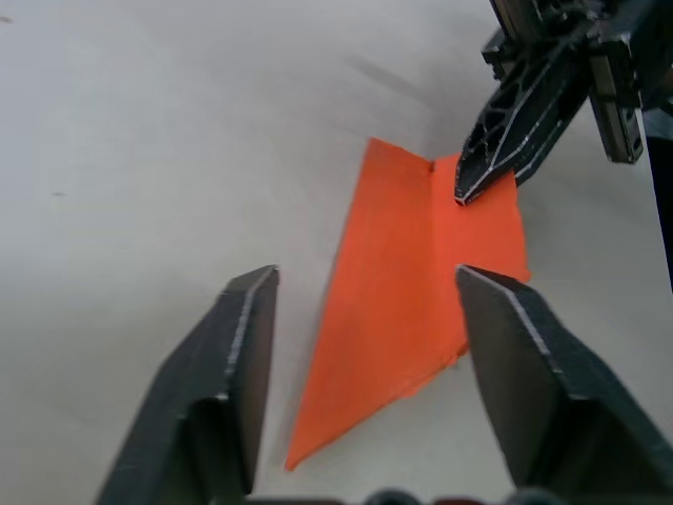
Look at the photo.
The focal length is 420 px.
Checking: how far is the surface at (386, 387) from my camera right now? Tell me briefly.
Roughly 0.129 m.
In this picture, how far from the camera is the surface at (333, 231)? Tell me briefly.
It's about 0.160 m away.
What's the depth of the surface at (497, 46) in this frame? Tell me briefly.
About 0.184 m.
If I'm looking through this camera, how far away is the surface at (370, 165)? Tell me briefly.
I'd estimate 0.188 m.
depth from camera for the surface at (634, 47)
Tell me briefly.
Looks like 0.149 m.
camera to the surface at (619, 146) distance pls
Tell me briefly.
I'd estimate 0.182 m.
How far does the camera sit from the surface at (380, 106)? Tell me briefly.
It's 0.209 m away.
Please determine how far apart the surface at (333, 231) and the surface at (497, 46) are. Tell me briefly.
approx 0.114 m
